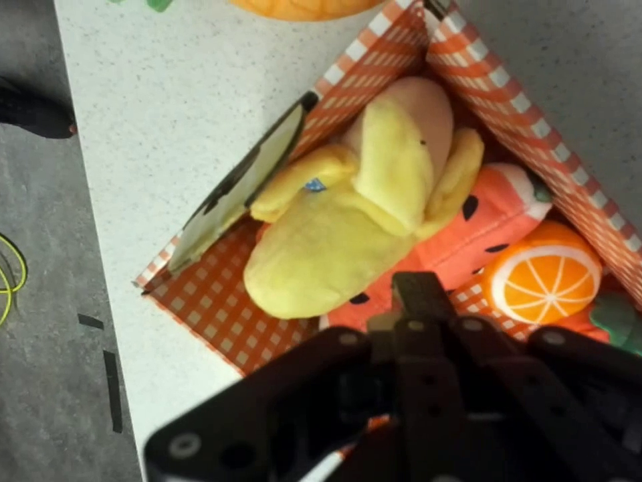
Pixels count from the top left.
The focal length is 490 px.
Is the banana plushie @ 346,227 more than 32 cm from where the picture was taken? nope
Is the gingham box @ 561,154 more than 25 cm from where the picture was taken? nope
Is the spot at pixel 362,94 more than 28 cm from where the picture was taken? nope
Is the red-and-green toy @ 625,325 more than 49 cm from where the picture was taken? nope
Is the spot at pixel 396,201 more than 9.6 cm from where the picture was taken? yep
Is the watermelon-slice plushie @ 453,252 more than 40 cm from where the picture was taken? nope
